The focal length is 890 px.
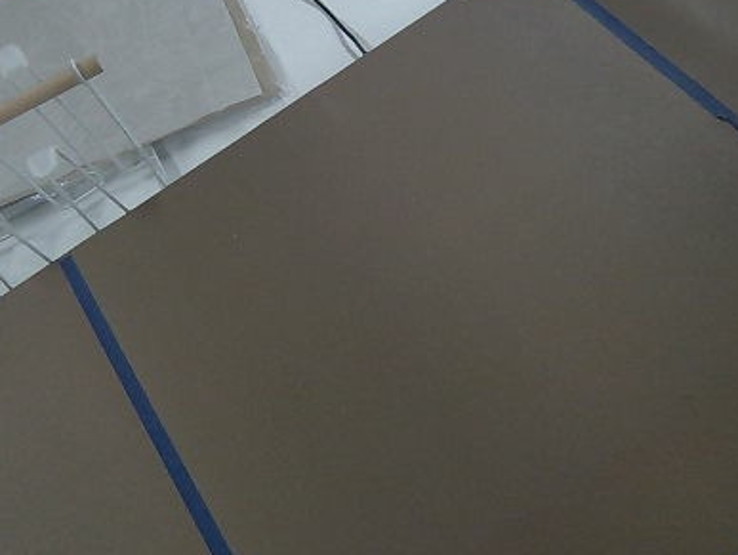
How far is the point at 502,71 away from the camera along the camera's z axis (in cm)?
60.8

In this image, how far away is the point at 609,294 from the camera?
0.526m

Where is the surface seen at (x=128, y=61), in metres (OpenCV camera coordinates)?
(-0.222, -0.200, 0.807)

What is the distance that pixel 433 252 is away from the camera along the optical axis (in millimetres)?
561

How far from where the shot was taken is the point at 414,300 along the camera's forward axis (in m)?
0.549

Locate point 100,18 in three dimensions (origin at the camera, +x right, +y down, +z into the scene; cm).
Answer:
(-26.0, -25.1, 84.0)

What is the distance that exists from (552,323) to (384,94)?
0.675 ft

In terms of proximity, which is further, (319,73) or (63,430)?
(319,73)

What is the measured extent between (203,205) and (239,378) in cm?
13.1

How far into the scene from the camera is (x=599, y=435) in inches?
19.43

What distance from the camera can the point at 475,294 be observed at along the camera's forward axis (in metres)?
0.543

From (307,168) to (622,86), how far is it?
21.7 centimetres

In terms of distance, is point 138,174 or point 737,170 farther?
point 138,174

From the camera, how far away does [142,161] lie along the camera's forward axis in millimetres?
743

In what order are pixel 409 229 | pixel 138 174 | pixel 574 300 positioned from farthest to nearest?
1. pixel 138 174
2. pixel 409 229
3. pixel 574 300

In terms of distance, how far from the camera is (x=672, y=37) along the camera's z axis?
0.594 metres

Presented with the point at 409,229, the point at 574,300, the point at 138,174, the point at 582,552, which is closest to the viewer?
the point at 582,552

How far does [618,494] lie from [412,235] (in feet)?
0.645

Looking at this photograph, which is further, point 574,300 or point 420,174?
point 420,174

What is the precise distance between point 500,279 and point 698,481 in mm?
156

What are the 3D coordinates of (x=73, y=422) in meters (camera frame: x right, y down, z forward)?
(-0.185, 0.090, 0.558)

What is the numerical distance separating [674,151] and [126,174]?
0.435 meters

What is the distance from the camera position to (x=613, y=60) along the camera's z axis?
0.595m
